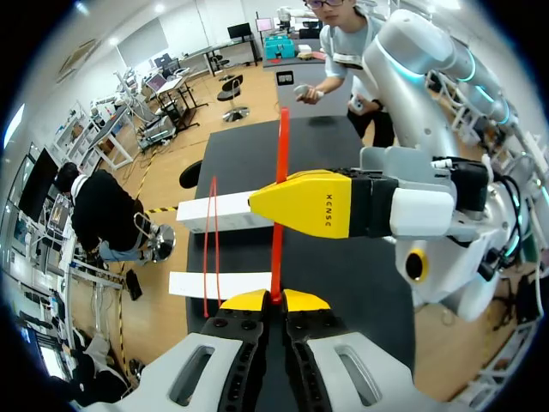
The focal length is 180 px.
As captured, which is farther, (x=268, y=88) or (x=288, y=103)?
(x=268, y=88)

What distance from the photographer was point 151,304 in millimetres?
1195

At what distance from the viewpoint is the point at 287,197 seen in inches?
3.07

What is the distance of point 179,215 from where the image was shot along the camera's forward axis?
0.479m

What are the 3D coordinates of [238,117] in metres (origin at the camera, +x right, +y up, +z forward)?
(-0.535, 1.261, 2.129)

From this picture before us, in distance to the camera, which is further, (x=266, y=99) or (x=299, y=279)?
(x=266, y=99)

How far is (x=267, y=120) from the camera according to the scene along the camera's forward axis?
2047 mm

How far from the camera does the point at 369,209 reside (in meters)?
0.068

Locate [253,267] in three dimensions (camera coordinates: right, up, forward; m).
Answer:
(-0.072, -0.157, 0.501)

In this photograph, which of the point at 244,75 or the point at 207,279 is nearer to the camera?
the point at 207,279

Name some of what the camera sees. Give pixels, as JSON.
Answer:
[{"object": "red tape", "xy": [282, 150]}]

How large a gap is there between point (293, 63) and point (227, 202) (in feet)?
5.008

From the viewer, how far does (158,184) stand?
1820mm

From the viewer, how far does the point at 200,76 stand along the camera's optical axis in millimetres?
3460

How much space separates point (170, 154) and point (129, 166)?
3.166 feet

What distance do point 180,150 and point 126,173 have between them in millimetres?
1128

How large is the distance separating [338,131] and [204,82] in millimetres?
4053

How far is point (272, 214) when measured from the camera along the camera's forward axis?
83 mm
